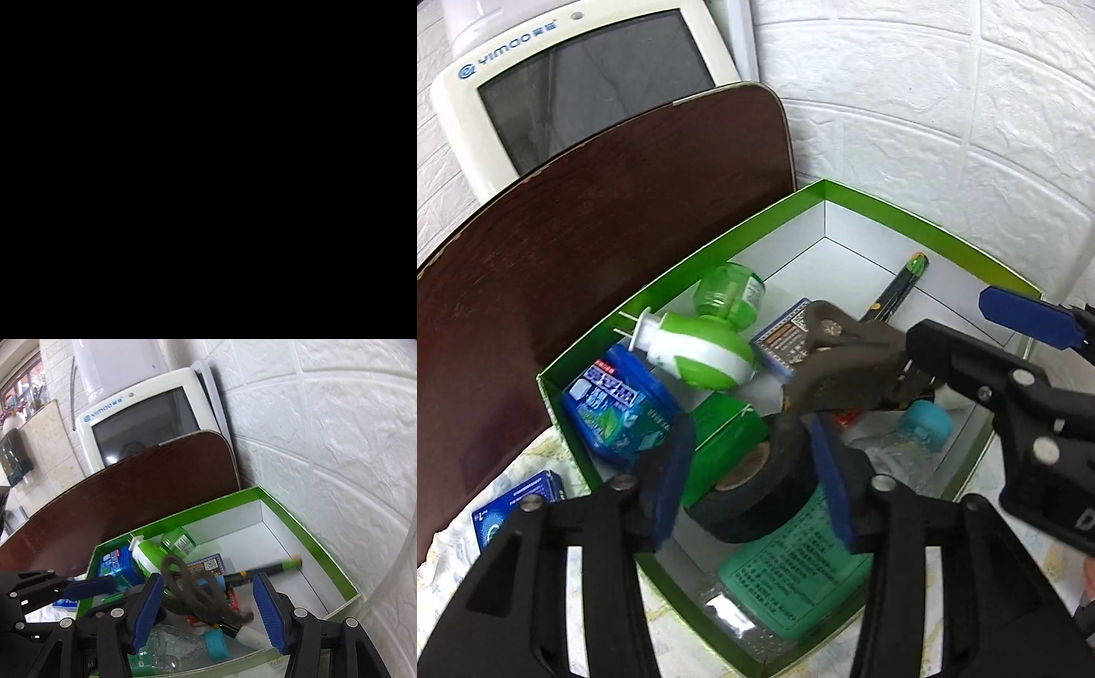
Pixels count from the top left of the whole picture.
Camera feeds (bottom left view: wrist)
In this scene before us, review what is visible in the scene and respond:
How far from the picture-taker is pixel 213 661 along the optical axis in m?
0.122

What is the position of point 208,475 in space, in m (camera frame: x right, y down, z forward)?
(0.001, -0.048, 0.264)

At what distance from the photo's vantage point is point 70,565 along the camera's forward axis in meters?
0.273

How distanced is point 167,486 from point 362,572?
0.250 metres

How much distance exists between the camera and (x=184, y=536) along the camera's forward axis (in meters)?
0.239

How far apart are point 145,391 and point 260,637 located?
14.29 inches

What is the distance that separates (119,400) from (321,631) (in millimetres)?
351

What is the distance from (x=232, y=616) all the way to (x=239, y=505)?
17.7 cm

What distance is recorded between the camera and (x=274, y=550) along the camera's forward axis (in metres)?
0.247

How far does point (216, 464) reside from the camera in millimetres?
259

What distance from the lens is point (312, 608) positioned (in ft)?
0.523

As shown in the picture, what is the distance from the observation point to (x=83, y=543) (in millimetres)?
262

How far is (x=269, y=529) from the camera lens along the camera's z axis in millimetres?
282

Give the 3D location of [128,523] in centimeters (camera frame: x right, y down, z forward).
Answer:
(-12.3, 2.1, 26.7)

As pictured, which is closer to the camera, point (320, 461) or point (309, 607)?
point (320, 461)

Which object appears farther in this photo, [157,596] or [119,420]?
[119,420]

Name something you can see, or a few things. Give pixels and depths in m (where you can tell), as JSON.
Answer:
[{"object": "teal cap", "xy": [215, 645], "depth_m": 0.125}, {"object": "green box", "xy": [312, 542], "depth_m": 0.162}, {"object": "embossed white wall", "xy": [345, 442], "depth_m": 0.092}, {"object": "black-and-green pen", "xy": [264, 569]}]

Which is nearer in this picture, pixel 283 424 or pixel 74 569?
pixel 283 424
